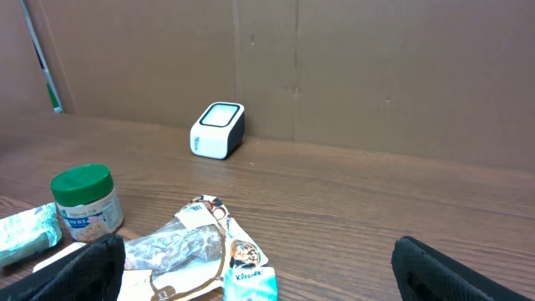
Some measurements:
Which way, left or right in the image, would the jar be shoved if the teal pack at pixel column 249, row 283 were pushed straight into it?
left
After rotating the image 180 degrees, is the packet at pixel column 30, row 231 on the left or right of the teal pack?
right
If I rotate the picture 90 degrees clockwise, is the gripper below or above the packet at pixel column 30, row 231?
below
